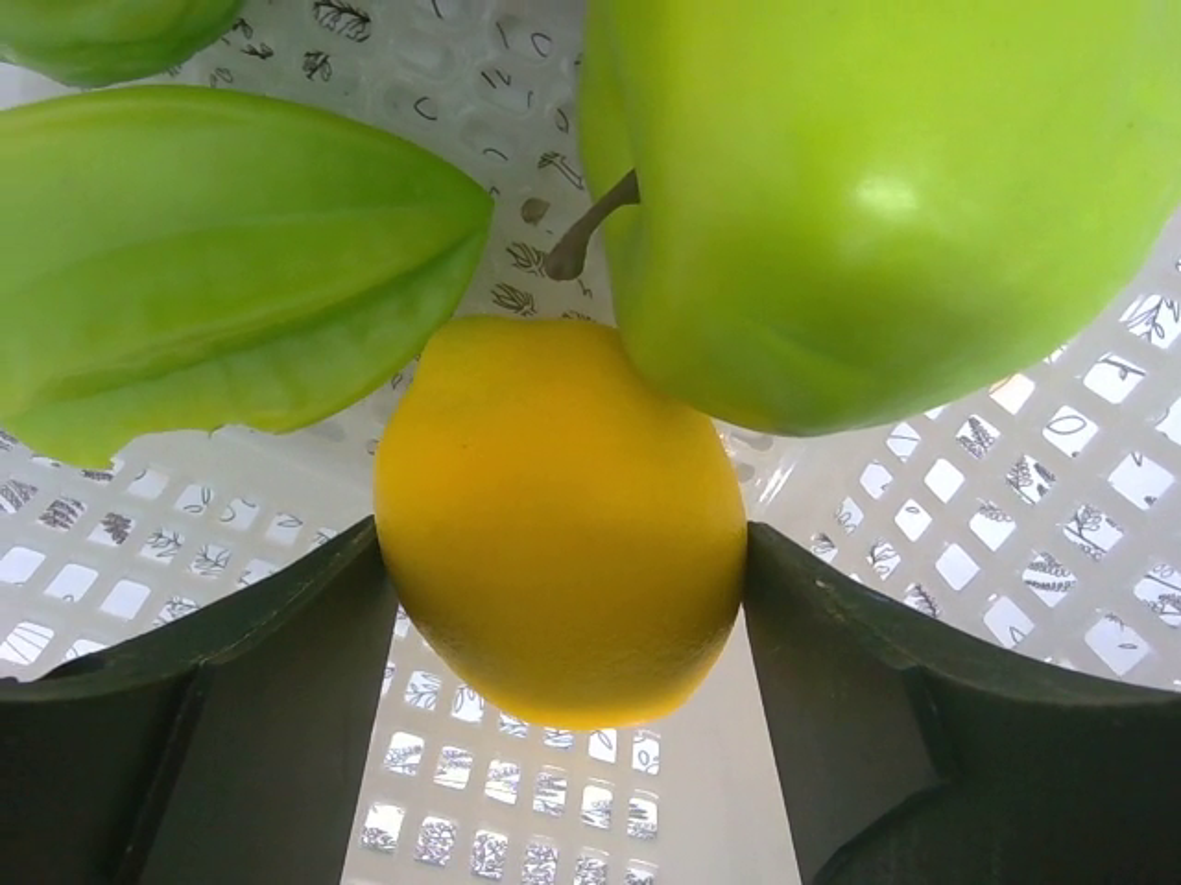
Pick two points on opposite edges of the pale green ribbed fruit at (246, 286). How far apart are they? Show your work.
Actual size ≈ 5.0 cm
Edge pixels: (246, 94), (246, 423)
Apparent size = 423 - 94 = 329 px
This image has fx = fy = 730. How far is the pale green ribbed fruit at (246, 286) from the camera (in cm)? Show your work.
Depth = focal length × actual size / apparent size = 730 × 5.0 / 329 = 11.1 cm
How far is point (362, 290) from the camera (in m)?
0.11
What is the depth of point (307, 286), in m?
0.11
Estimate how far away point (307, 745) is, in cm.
9.8
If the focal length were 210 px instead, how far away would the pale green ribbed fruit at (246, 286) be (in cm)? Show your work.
Depth = focal length × actual size / apparent size = 210 × 5.0 / 329 = 3.2 cm
